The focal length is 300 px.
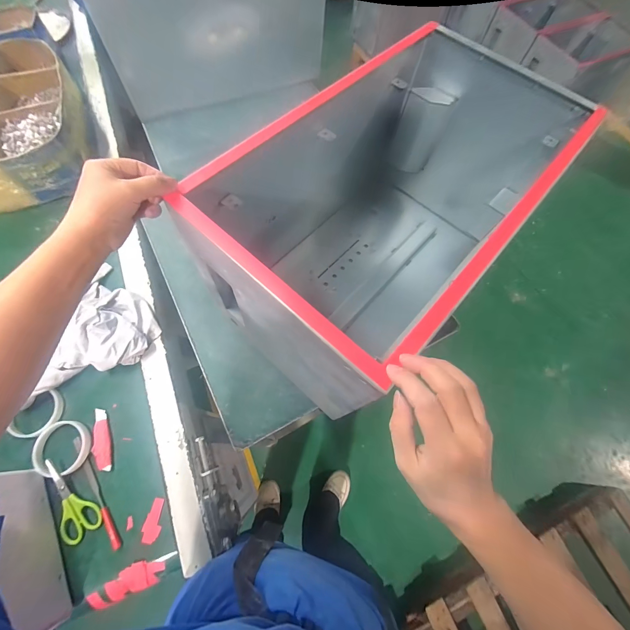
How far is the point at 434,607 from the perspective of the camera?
98.0 centimetres

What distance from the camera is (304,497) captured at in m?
1.152

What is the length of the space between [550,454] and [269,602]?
1.416m

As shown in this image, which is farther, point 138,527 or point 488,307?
point 488,307

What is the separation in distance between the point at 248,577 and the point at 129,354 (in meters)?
0.383

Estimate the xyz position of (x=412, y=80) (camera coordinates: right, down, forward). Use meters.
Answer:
(0.182, -0.439, 0.575)

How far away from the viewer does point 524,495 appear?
1.304 meters

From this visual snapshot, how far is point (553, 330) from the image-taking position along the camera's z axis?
1442 millimetres

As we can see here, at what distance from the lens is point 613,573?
1.060m

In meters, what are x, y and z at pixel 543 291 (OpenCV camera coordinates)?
(1.085, -0.115, 1.491)

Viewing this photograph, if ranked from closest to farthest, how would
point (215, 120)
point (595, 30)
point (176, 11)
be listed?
1. point (176, 11)
2. point (215, 120)
3. point (595, 30)

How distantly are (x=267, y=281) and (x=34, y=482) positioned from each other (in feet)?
1.660

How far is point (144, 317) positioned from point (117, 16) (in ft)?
2.035

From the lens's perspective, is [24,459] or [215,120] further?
[215,120]

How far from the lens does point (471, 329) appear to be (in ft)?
5.006

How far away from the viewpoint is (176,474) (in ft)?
1.581

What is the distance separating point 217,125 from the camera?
2.773ft

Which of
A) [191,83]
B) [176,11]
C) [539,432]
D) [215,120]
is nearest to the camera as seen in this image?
[176,11]

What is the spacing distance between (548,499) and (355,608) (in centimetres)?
120.4

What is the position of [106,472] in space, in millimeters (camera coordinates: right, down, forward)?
(-336, 252, 479)

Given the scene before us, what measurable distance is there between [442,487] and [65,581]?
21.70 inches

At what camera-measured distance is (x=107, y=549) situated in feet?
1.465

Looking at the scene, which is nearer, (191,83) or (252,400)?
(252,400)
